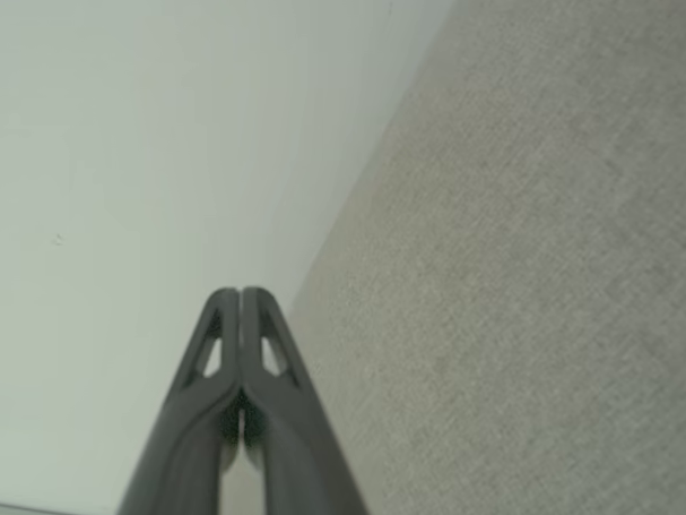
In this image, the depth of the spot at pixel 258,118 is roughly 0.597 m.
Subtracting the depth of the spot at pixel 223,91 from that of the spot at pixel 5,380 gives 0.175 m.
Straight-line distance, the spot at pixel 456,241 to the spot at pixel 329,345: 0.133 m.
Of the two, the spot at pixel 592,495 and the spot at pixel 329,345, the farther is the spot at pixel 329,345.
